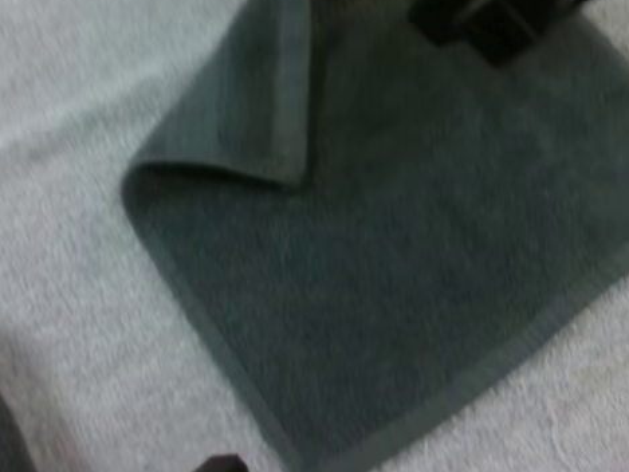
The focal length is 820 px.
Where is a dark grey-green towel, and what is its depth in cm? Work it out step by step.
Position in the image: (374, 213)
Endpoints: (248, 1), (530, 352)
Apparent span = √((530 − 248)² + (352 − 1)²) = 450 px
True span ≈ 20.7 cm
Distance = focal length × true span ÷ apparent span = 820 × 20.7 ÷ 450 = 37.7 cm
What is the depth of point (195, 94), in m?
0.362
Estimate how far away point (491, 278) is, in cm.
34.7
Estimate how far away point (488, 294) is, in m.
0.344
